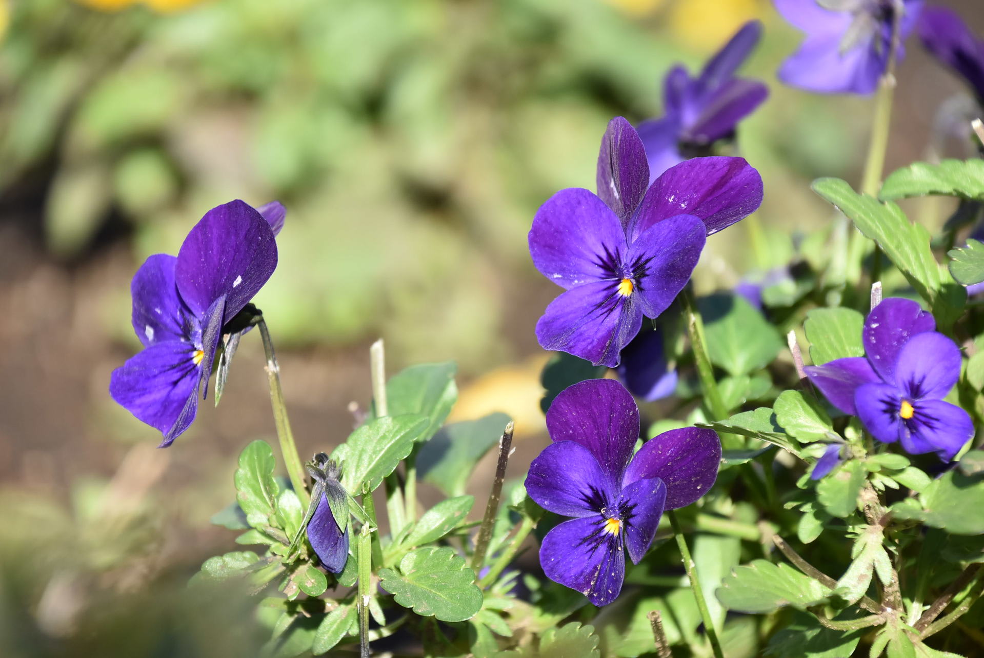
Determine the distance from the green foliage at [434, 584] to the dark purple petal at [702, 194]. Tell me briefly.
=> Approximately 8.8 centimeters.
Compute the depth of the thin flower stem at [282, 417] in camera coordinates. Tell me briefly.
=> Approximately 24.5 centimeters.
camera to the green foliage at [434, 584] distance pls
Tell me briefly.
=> Maybe 23.6 centimeters.
